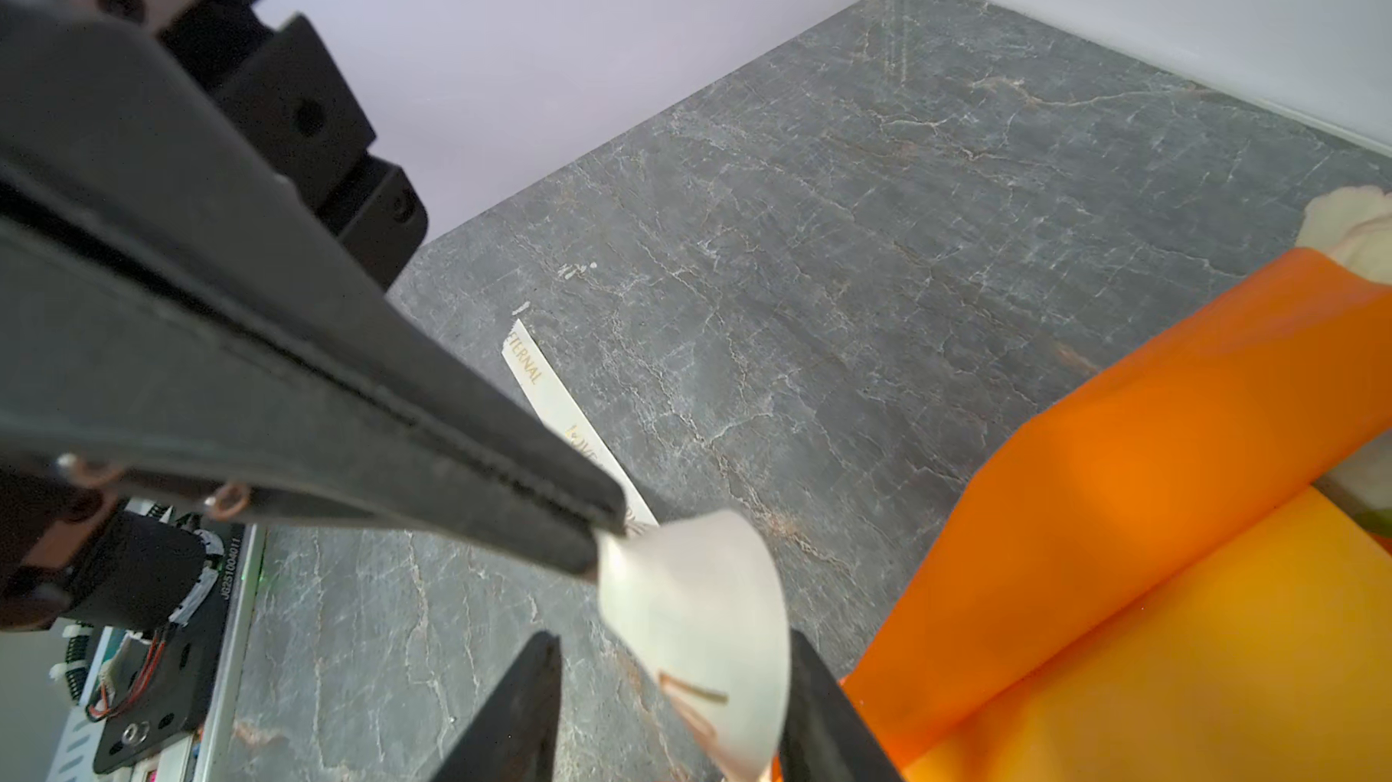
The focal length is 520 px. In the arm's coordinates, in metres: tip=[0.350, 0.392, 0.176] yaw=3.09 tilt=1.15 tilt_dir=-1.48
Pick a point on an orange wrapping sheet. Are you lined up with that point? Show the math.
Orange wrapping sheet: at (1200, 432)
Where the gripper would land if lowered vertically: (659, 660)
Gap right in the picture ~ 0.137 m
Gap up in the picture ~ 0.053 m
Picture right, in the arm's axes = (cos(yaw), sin(yaw)) = (cos(3.09), sin(3.09)) = (-0.999, 0.052)
Picture up, in the arm's axes = (-sin(yaw), cos(yaw)) = (-0.052, -0.999)
Move = gap right * picture right + gap up * picture up = 0.137 * (-0.999, 0.052) + 0.053 * (-0.052, -0.999) = (-0.140, -0.046) m
New position = tip + move = (0.350, 0.392) + (-0.140, -0.046) = (0.210, 0.346) m
Length of the move = sqrt((-0.140)**2 + (-0.046)**2) = 0.147 m
Lined up (within 0.02 m)? 0.147 >= 0.02, so no
